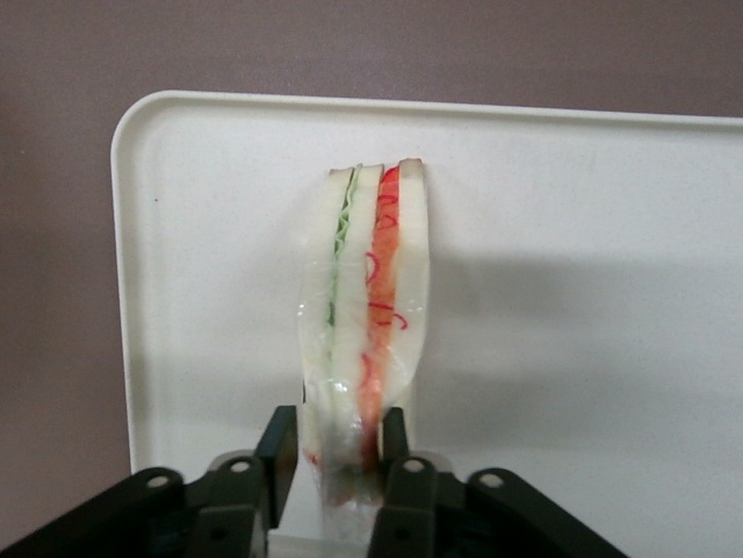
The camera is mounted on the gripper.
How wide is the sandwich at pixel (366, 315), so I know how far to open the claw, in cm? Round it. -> 4
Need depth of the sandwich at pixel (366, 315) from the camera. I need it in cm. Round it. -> 16
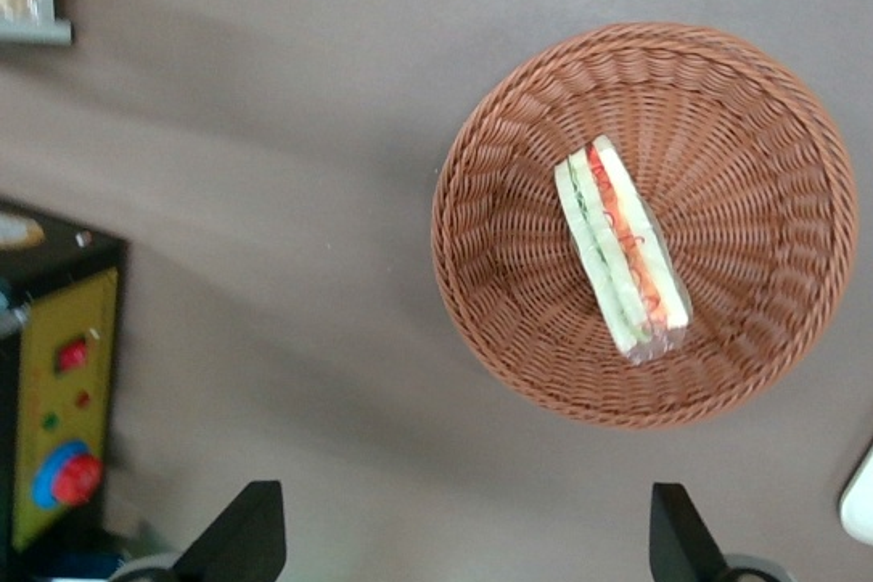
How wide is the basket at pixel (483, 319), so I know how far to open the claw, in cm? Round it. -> 29
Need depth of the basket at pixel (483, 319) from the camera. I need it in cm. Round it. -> 48
